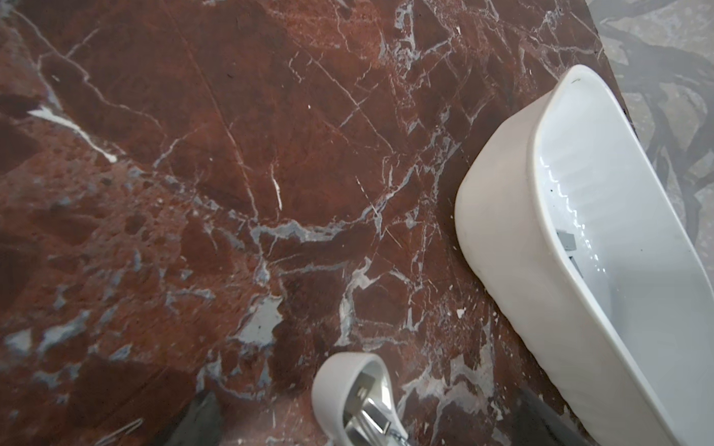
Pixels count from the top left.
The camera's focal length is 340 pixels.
How much farther than the white tray at x=511, y=237 is point x=615, y=25 from the camera?
[1] 141 centimetres
[2] 34 centimetres
[3] 69 centimetres
-> 2
What's the spatial distance between the white tray at x=511, y=237 and point x=615, y=25?
[1] 93 centimetres
[2] 55 centimetres
[3] 158 centimetres
[4] 32 centimetres
-> 2
Work out how far point x=402, y=15 is from the camera's viewpoint.
[1] 23 centimetres
[2] 11 centimetres
[3] 5 centimetres
-> 1
